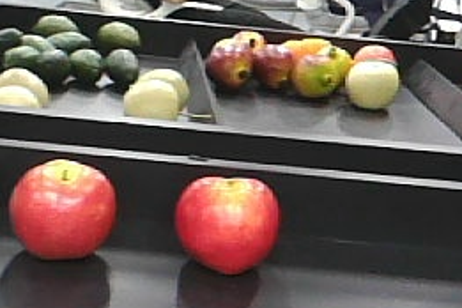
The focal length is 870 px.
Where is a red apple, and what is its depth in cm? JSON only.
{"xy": [64, 200], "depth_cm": 79.1}
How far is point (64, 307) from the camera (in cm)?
74.7
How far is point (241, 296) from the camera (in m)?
0.800
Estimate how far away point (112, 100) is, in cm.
137.5
